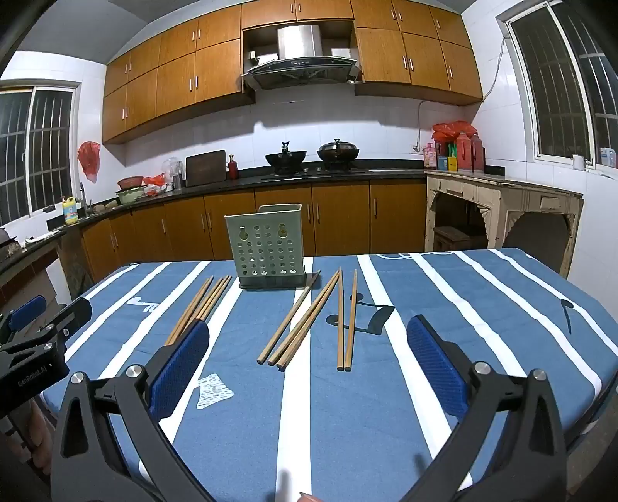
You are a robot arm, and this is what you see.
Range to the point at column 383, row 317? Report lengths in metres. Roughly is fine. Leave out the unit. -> 0.3
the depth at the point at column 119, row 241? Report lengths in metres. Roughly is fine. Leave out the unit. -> 1.5
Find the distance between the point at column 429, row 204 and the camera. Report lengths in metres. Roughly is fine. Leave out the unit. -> 1.4
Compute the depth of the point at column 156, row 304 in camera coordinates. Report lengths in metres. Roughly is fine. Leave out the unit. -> 0.4
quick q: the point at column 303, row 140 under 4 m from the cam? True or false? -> true
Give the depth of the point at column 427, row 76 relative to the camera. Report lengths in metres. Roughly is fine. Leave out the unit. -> 1.3
